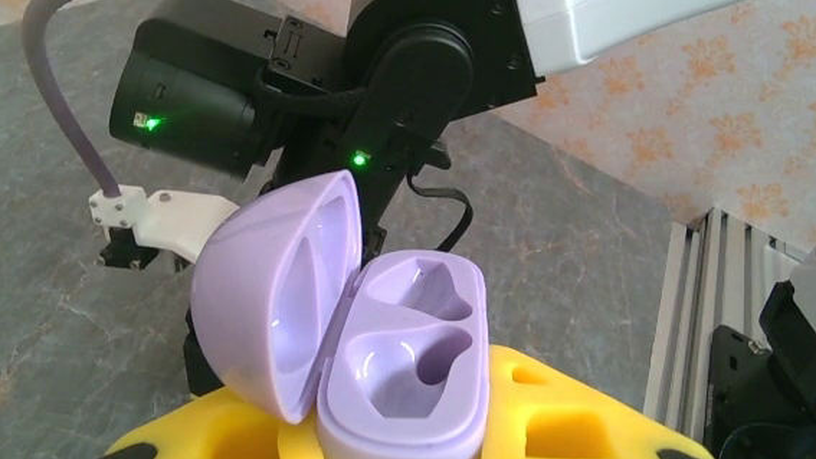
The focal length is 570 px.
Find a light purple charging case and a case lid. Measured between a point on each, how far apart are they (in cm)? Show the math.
Light purple charging case: at (410, 367), depth ≈ 7.6 cm
Case lid: at (281, 288), depth ≈ 6.8 cm
Difference across the image ≈ 2.0 cm
Depth difference = 7.6 − 6.8 = 0.8 cm
Distance = √(difference across the image² + depth difference²) = √(2.0² + 0.8²) = 2.2 cm
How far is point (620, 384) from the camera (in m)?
0.447
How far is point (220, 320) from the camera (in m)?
0.068
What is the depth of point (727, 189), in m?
0.681
